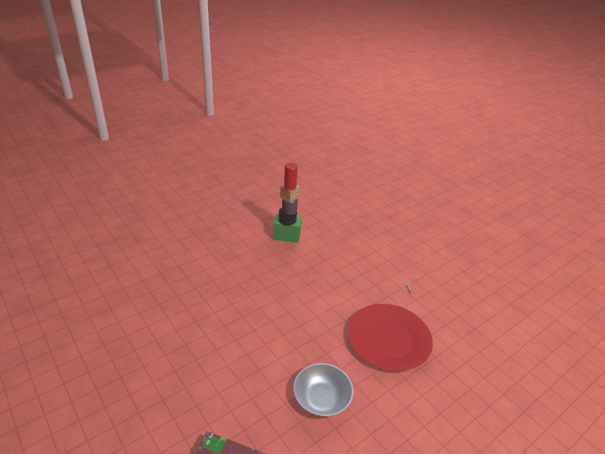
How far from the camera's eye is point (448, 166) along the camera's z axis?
1.529 meters

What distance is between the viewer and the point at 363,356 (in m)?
0.897

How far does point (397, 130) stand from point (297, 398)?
1.161 metres

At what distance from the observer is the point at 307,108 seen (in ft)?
5.964

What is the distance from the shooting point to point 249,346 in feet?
3.012

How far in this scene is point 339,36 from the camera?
2597mm

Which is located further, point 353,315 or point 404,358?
point 353,315

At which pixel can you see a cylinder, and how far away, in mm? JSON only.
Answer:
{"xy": [290, 206], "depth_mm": 1121}

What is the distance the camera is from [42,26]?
2.432 meters

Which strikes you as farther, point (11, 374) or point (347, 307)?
point (347, 307)

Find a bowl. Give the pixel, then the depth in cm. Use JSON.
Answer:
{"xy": [323, 390], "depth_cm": 84.8}

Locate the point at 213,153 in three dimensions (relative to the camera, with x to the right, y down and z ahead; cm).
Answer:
(-28.0, -23.3, 150.4)

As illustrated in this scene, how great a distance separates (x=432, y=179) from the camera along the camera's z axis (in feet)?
4.774

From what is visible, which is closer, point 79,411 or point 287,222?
point 79,411

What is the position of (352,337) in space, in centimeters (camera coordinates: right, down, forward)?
(9.8, 21.6, 93.1)

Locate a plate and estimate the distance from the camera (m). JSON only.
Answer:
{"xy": [390, 337], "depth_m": 0.953}

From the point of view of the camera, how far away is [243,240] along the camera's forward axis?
1.172 m

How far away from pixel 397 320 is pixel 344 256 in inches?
8.75

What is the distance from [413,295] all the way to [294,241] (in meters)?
0.312

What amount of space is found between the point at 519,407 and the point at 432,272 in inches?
13.92
